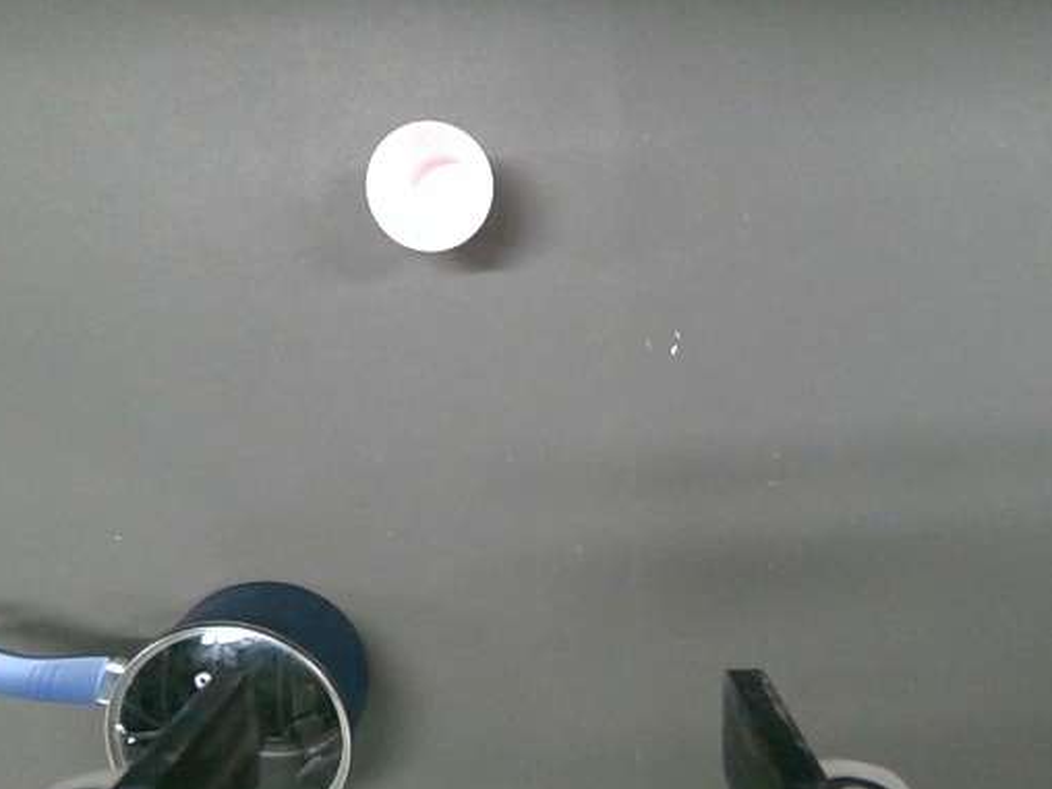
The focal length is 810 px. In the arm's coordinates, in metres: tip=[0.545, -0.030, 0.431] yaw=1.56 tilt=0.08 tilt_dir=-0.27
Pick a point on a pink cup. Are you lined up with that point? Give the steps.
Pink cup: pixel (429, 185)
Where the gripper would land: (541, 407)
Offset right in the picture ≈ -0.064 m
Offset up in the picture ≈ 0.150 m
Picture right, in the arm's axes = (cos(yaw), sin(yaw)) = (cos(1.56), sin(1.56)) = (0.011, 1.000)
Picture up, in the arm's axes = (-sin(yaw), cos(yaw)) = (-1.000, 0.011)
Move = offset right × picture right + offset up × picture up = -0.064 × (0.011, 1.000) + 0.150 × (-1.000, 0.011) = (-0.151, -0.062) m
New position = tip + move = (0.545, -0.030) + (-0.151, -0.062) = (0.394, -0.092) m
Length of the move = √((-0.151)² + (-0.062)²) = 0.163 m
Lined up (within 0.02 m)? 0.163 ≥ 0.02, so no
